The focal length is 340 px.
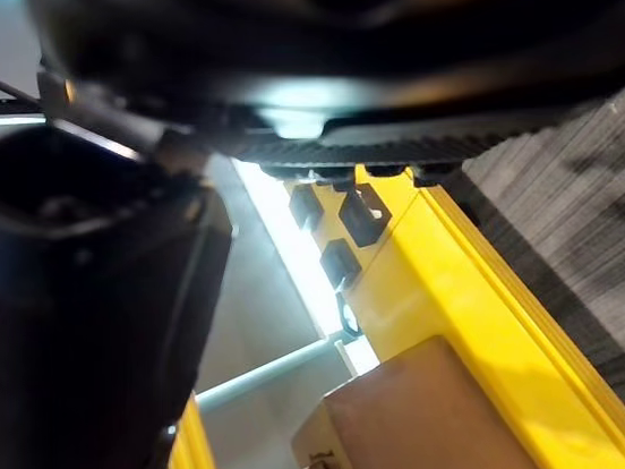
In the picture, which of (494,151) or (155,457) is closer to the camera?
(155,457)

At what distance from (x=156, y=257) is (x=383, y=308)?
0.850 meters

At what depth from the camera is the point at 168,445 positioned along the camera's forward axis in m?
0.070

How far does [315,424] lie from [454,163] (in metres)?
0.586

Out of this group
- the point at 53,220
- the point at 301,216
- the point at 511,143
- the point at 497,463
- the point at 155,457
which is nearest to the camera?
the point at 53,220

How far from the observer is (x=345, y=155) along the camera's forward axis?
0.073 meters

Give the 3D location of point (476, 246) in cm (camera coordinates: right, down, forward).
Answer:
(29.4, 2.2, 60.5)

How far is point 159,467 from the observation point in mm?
68

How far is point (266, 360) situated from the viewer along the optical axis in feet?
3.465

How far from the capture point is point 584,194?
628 mm

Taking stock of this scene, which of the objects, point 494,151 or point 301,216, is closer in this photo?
point 494,151

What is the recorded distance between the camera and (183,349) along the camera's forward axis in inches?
2.40

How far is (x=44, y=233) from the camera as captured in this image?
38 mm

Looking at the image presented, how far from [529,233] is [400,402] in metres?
0.455

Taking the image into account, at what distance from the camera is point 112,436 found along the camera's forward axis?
5.3 cm

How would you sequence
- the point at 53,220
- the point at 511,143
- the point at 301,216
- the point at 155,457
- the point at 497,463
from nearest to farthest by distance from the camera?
the point at 53,220, the point at 155,457, the point at 497,463, the point at 511,143, the point at 301,216

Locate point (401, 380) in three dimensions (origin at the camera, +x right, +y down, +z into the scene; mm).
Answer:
(162, 266, 614)

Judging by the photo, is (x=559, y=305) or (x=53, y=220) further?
(x=559, y=305)

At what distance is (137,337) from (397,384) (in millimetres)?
635

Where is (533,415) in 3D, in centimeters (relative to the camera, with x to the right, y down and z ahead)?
(38.0, 31.0, 56.9)

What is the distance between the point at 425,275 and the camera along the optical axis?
0.712 m

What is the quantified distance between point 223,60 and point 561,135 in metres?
0.788

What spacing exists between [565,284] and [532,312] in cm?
20.3
